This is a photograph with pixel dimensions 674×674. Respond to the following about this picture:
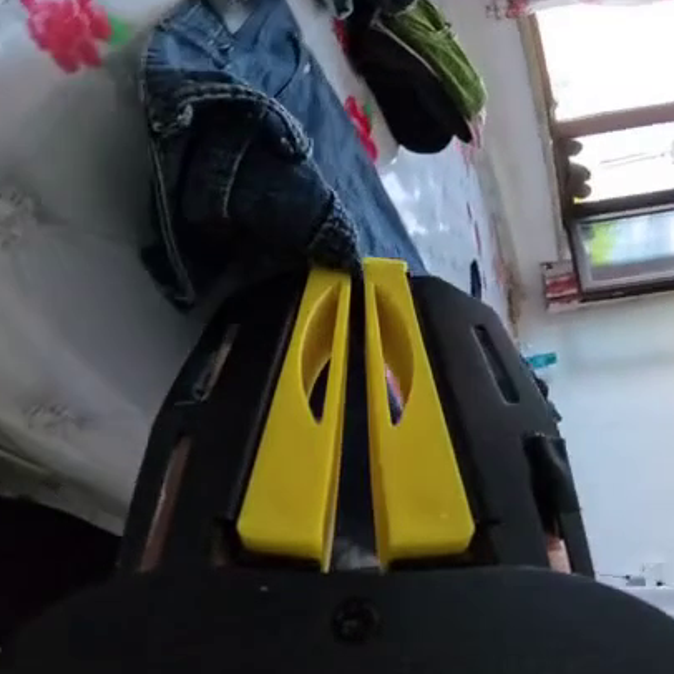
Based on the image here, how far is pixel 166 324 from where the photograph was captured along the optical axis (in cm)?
32.3

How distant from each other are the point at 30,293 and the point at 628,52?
2.62 metres

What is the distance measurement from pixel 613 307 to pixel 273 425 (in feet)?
10.00

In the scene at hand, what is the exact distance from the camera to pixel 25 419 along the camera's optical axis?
22.3cm

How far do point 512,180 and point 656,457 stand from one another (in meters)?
1.72

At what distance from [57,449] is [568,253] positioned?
2.93 m

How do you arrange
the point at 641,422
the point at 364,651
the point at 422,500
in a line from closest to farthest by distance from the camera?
the point at 364,651 → the point at 422,500 → the point at 641,422

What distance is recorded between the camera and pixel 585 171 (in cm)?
233.2

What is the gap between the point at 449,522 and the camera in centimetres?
6.8

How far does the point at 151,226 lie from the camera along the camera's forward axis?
0.31 metres

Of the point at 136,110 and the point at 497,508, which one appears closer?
the point at 497,508

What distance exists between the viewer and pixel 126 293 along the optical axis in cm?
29.3

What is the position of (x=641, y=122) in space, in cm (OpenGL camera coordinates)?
(165.9, 111.1, -200.6)

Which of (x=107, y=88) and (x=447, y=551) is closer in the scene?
(x=447, y=551)

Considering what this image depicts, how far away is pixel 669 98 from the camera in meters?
1.86

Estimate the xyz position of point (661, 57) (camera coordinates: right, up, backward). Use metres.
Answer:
(1.657, 1.359, -1.717)

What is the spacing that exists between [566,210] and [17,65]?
2836 mm

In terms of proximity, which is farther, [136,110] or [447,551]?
[136,110]

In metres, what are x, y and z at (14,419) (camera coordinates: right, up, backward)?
(-0.171, -0.050, -0.217)

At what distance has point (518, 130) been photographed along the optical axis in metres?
2.12

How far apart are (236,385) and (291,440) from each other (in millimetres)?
16

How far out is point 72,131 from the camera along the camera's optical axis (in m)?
0.25

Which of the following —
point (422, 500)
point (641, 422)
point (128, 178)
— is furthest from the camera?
point (641, 422)
